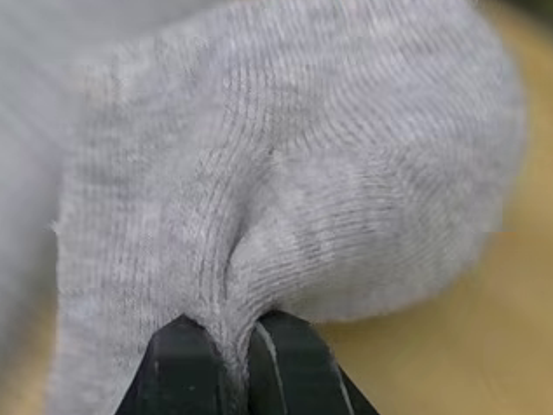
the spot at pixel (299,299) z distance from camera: 9.7 cm
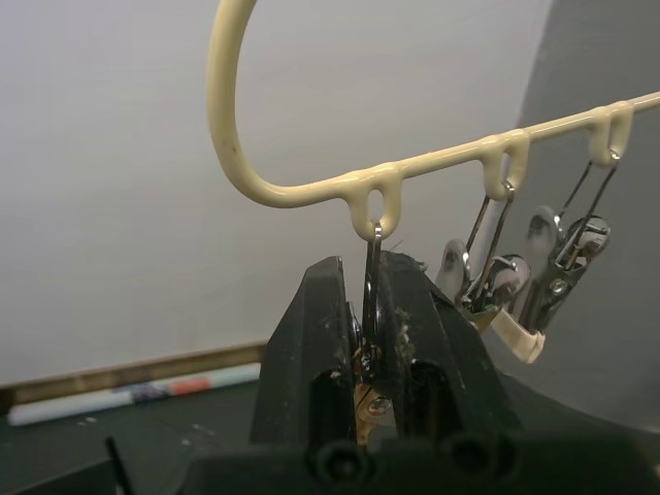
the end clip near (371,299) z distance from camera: 9.0 cm
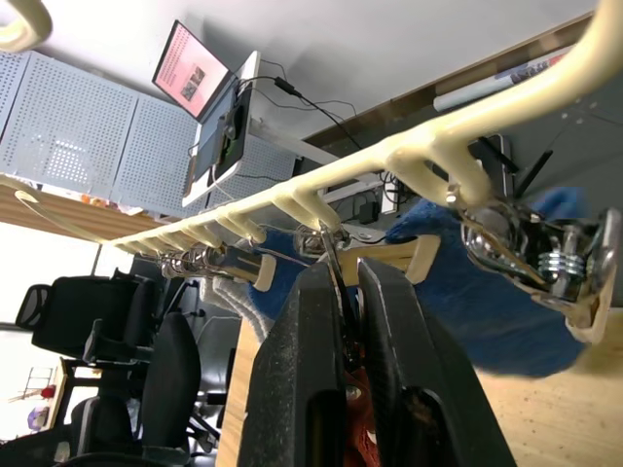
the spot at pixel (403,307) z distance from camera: 7.4 cm
